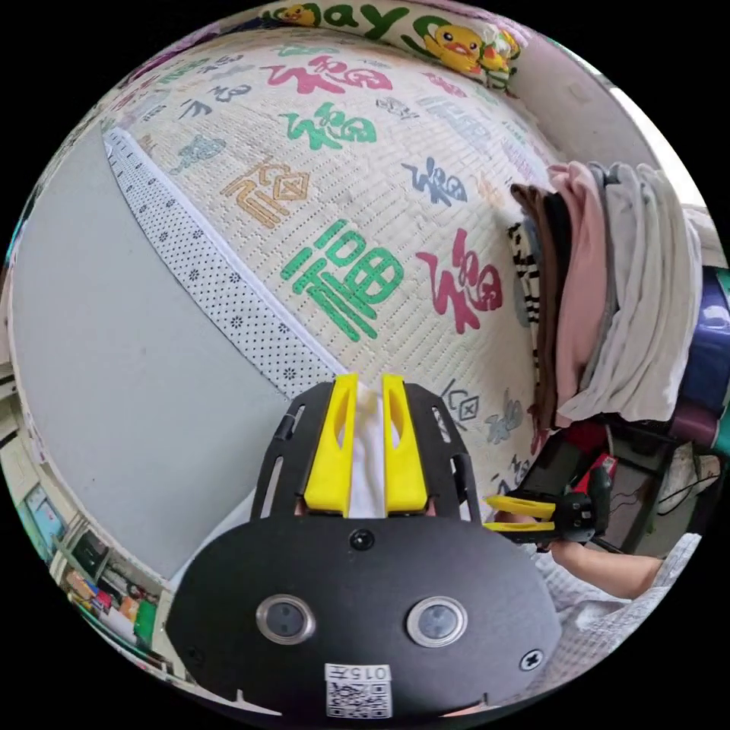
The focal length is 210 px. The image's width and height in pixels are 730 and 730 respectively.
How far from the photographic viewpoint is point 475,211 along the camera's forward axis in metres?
0.210

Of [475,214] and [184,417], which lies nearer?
[184,417]

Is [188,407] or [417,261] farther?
[417,261]

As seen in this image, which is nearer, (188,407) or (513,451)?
(188,407)

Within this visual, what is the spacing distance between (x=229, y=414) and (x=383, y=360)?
149 mm

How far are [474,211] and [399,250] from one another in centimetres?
14.1

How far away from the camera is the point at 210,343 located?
0.148m

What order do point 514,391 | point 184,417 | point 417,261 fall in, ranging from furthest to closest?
point 514,391 > point 417,261 > point 184,417

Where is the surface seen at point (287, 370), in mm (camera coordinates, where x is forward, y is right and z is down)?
(175, -67, -2)

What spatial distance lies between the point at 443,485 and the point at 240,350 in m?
0.173

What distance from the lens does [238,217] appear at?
144 millimetres

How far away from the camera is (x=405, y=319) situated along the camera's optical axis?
0.674 ft

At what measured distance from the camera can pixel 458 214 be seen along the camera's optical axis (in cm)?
20.4

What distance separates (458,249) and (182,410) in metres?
0.327

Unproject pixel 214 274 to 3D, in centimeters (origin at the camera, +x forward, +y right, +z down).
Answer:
(14.4, -13.1, -8.4)

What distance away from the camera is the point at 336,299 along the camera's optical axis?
185 millimetres

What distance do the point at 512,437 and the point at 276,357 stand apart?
356 mm

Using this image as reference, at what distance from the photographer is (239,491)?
163 mm

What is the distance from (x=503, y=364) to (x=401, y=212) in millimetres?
228

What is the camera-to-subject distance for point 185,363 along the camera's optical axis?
0.141 meters

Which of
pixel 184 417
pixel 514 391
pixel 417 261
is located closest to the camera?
pixel 184 417

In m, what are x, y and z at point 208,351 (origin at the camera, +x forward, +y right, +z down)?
(0.148, -0.131, -0.017)

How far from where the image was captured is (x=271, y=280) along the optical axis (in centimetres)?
16.5
